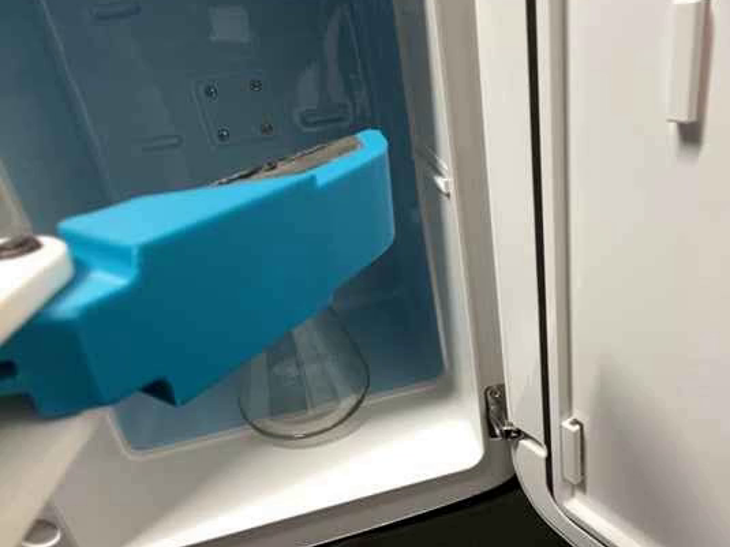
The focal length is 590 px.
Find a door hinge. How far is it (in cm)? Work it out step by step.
Position in the image: (501, 429)
Edges: (495, 384), (506, 438)
Size in the image = √((506 - 495)² + (438 - 384)²) = 55 px
Actual size ≈ 2.8 cm
Depth = focal length × actual size / size in the image = 590 × 2.8 / 55 = 30.0 cm
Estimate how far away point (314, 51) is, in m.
0.418
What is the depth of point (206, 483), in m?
0.347
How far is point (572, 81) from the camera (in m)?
0.208
